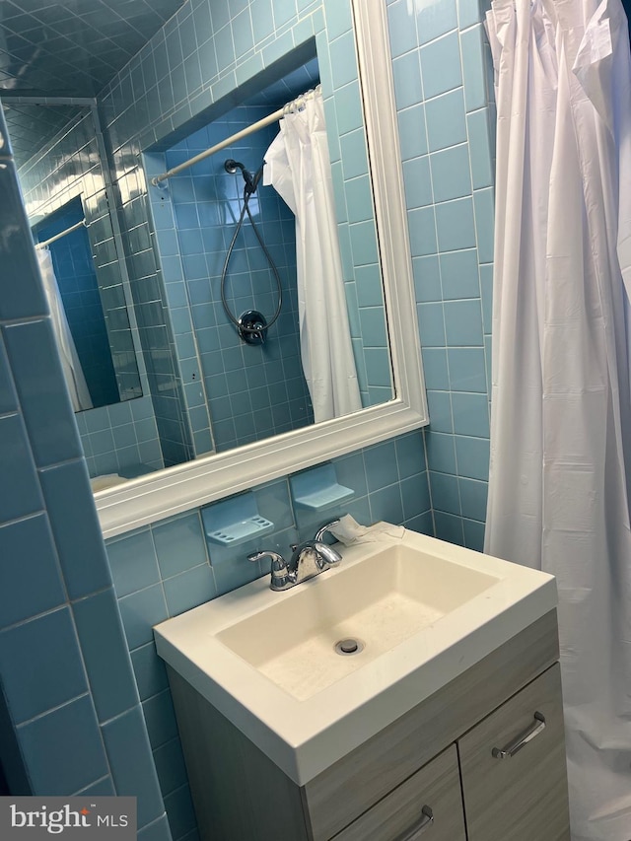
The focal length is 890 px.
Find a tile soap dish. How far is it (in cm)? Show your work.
Position in the image: (235, 521)
Endpoints: (204, 524), (269, 520)
Size in pixels = sqrt((269 - 204)^2 + (524 - 520)^2) = 65 px
Actual size: about 11.1 cm
Depth = focal length * actual size / size in pixels = 890 * 11.1 / 65 = 152.0 cm
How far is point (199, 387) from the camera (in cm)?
154.5
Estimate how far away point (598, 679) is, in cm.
159.2
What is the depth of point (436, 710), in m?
1.291
